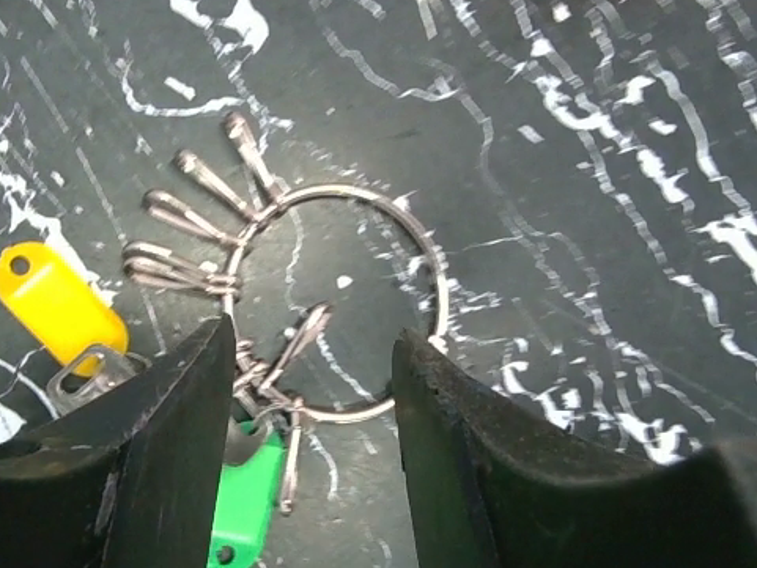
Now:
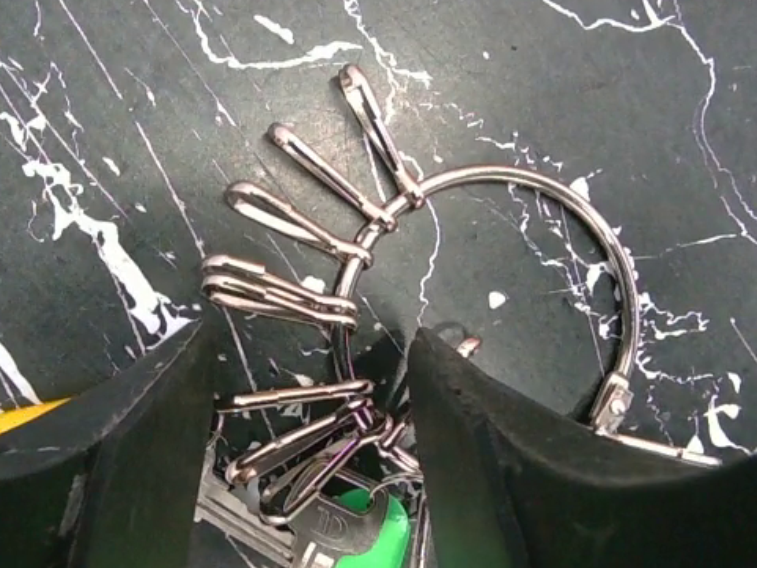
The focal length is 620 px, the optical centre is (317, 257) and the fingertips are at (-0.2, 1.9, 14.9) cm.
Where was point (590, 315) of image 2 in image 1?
[413, 294]
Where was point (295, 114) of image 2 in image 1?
[194, 147]
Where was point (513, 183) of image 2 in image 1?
[354, 198]
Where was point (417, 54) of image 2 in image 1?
[282, 108]
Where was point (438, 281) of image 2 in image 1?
[301, 266]
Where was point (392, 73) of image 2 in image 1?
[263, 121]
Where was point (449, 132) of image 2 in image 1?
[306, 162]
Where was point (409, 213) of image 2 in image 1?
[278, 217]
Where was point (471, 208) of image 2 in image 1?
[322, 215]
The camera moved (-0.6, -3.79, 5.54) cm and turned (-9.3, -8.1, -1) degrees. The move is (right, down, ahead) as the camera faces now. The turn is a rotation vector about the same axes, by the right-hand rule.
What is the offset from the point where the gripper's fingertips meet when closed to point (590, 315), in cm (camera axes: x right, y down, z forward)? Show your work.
In image 1: (413, 294)
Lens distortion: small
With the camera's turn undone = (413, 294) rotated by (9.3, 8.1, 1) degrees = (506, 195)
Shift in y = 195 - 315 = -120 px
Pixels from centre = 195 - 257 = -62 px
Depth = (focal length · move down - pixels from centre · move ahead) / shift = (620 · (-3.79) - (-62) · 5.54) / (-120) = (-2349.8 - (-343.48)) / (-120) = -2006.32 / (-120) = 16.7 cm
Right of the camera = (x - centre x) · depth / focal length = (590 - 317) · 16.7 / 620 = 7.4 cm
Down from the camera = (y - centre y) · depth / focal length = (315 - 257) · 16.7 / 620 = 1.6 cm
Offset = (right, down, depth) - fingertips = (7.4, 1.6, 16.7) - (-0.2, 1.9, 14.9) = (7.6, -0.3, 1.8) cm
Would closing now pinch that exact spot? no
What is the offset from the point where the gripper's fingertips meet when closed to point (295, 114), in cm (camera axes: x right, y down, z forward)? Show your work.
In image 1: (194, 147)
Lens distortion: small
With the camera's turn undone = (194, 147) rotated by (9.3, 8.1, 1) degrees = (283, 41)
Shift in y = 41 - 114 = -73 px
Pixels from centre = 41 - 257 = -216 px
Depth = (focal length · move down - pixels from centre · move ahead) / shift = (620 · (-3.79) - (-216) · 5.54) / (-73) = (-2349.8 - (-1196.64)) / (-73) = -1153.16 / (-73) = 15.8 cm
Right of the camera = (x - centre x) · depth / focal length = (295 - 317) · 15.8 / 620 = -0.6 cm
Down from the camera = (y - centre y) · depth / focal length = (114 - 257) · 15.8 / 620 = -3.6 cm
Offset = (right, down, depth) - fingertips = (-0.6, -3.6, 15.8) - (-0.2, 1.9, 14.9) = (-0.4, -5.5, 0.9) cm
Would closing now pinch that exact spot? no
